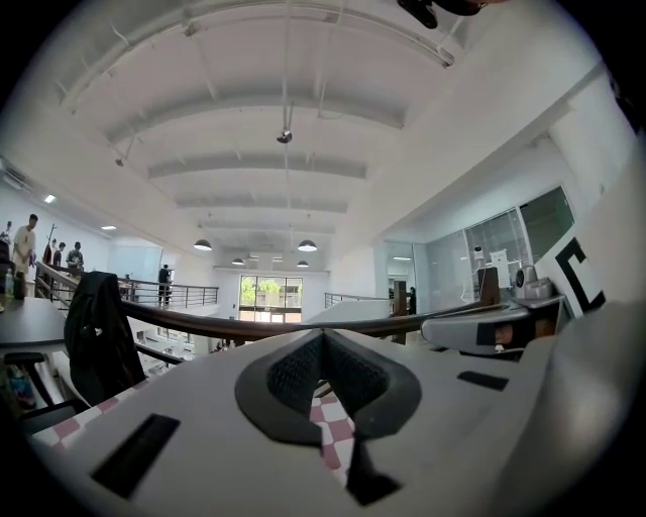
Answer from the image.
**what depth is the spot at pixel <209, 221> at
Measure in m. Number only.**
4.92

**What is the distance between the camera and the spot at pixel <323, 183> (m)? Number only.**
3.70

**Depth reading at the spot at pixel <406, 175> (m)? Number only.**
2.04

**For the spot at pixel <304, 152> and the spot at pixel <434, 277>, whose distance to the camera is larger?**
spot at pixel <434, 277>

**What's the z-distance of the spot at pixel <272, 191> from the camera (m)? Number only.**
4.04

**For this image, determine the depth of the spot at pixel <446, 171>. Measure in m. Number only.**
1.33

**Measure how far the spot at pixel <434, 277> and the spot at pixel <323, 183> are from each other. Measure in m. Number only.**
3.87

